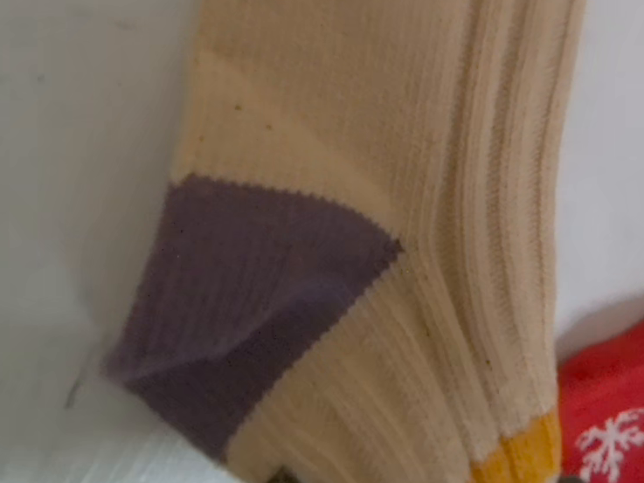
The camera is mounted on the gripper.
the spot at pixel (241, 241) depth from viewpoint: 0.097 m
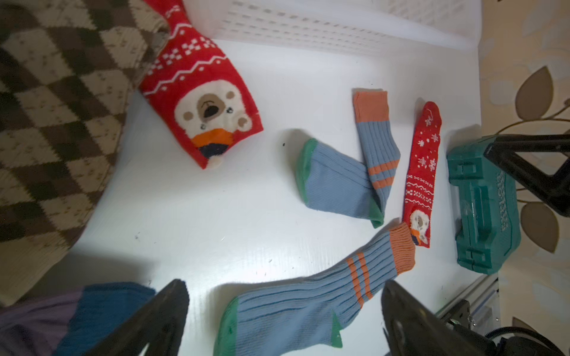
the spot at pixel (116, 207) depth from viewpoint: 0.153 m
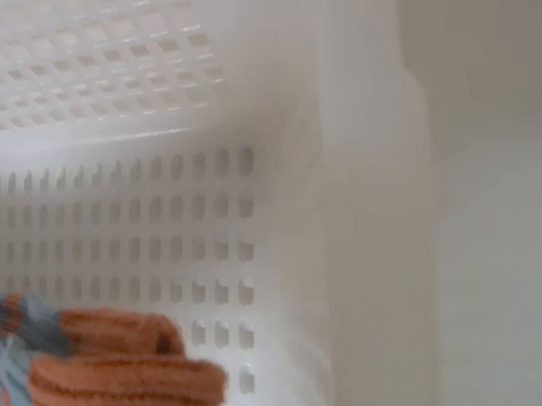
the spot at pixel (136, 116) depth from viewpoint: 0.214 m
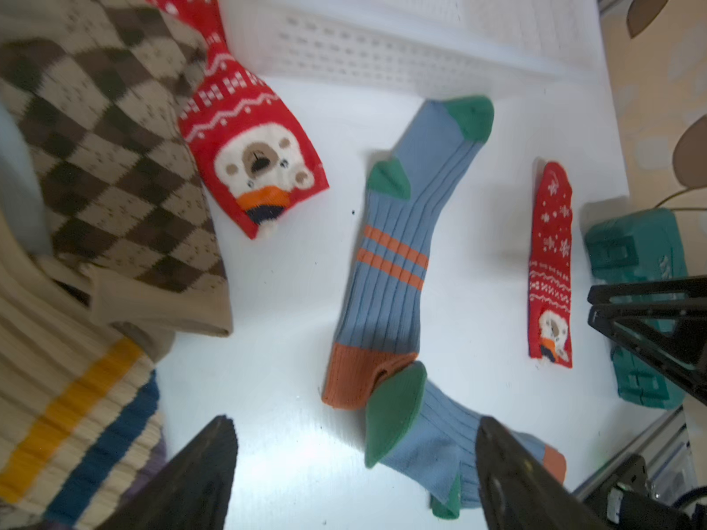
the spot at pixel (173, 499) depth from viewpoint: 0.065 m
